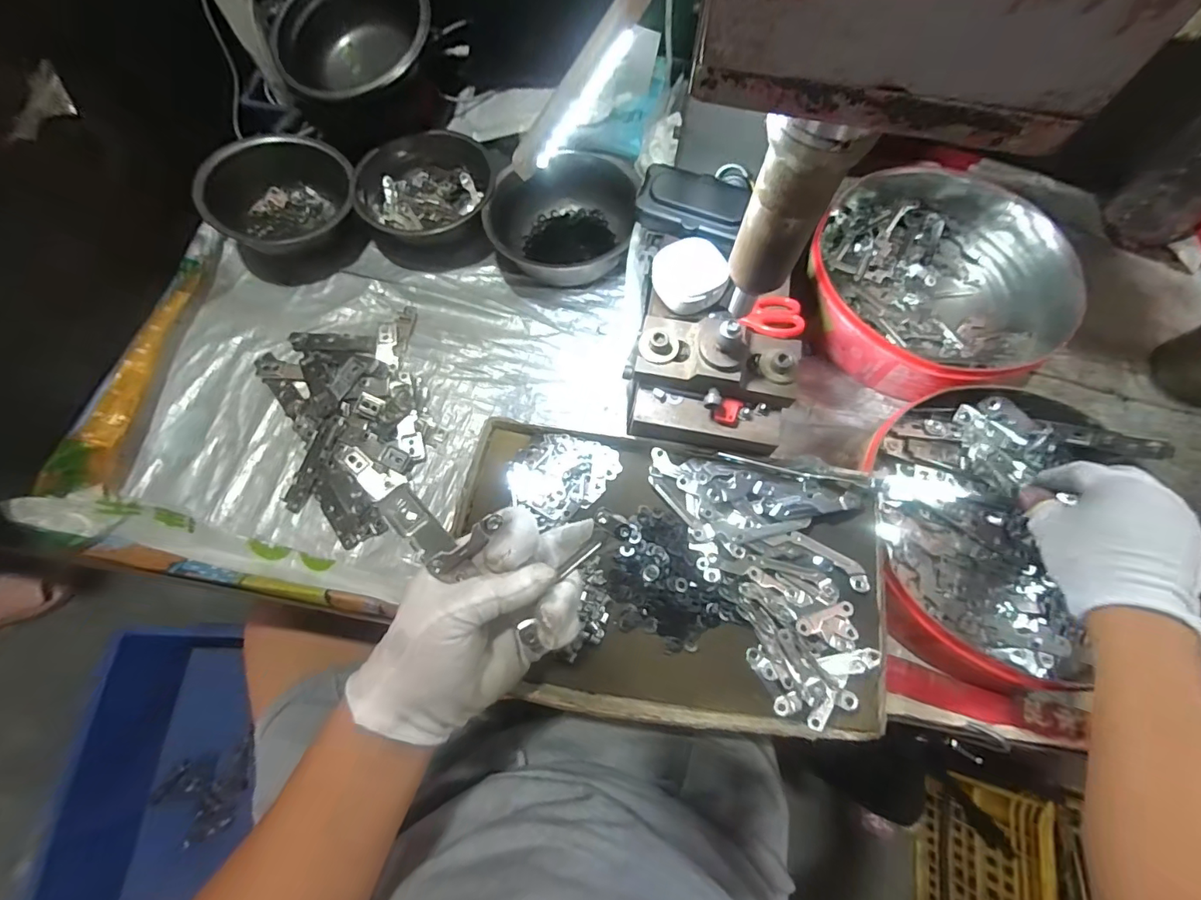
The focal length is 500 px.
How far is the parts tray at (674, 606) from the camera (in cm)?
36.7
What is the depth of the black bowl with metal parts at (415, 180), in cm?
55.3
